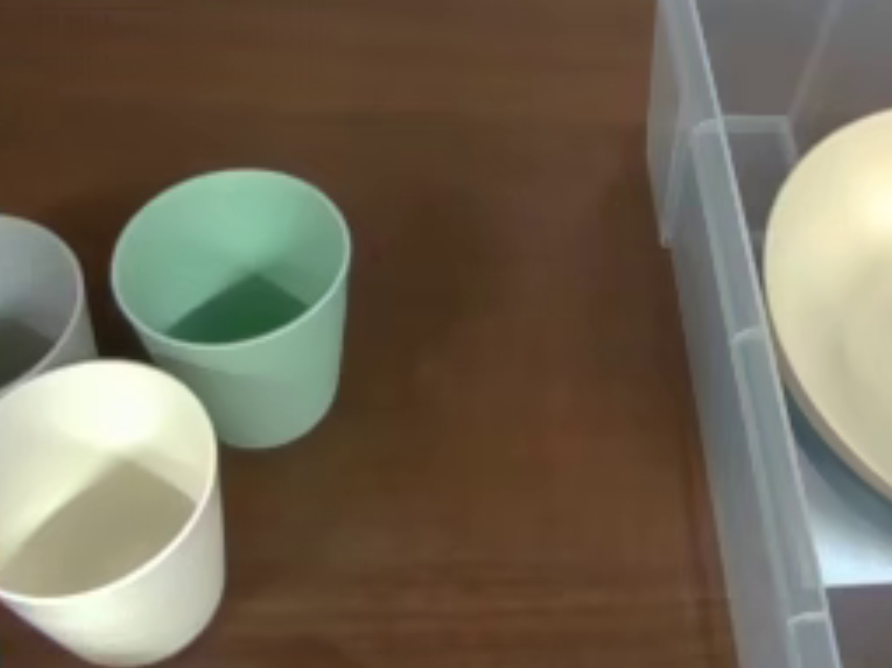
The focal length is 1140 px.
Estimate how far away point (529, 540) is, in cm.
41.1
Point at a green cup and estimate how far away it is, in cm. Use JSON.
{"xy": [232, 257], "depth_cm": 41.9}
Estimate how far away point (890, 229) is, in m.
0.49
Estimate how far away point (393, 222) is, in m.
0.50
